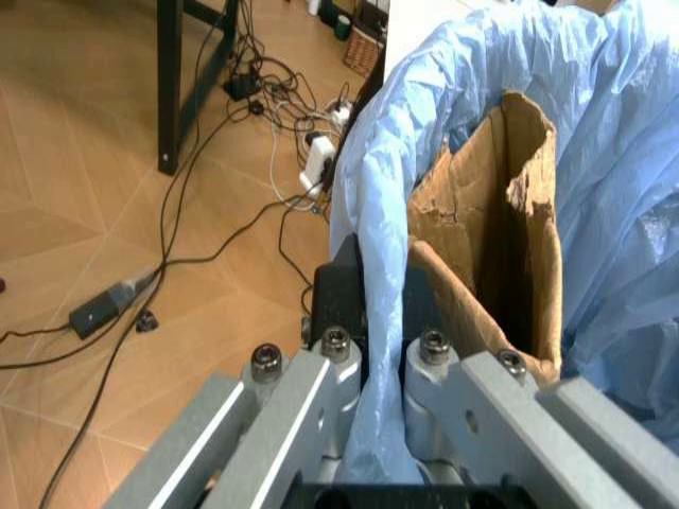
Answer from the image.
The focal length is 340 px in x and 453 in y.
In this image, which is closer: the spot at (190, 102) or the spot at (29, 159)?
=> the spot at (29, 159)
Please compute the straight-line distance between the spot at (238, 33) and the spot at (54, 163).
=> approx. 1034mm
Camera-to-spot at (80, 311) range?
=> approx. 829mm
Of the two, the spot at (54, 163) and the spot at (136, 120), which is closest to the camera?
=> the spot at (54, 163)
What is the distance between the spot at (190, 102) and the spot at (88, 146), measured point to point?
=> approx. 356mm
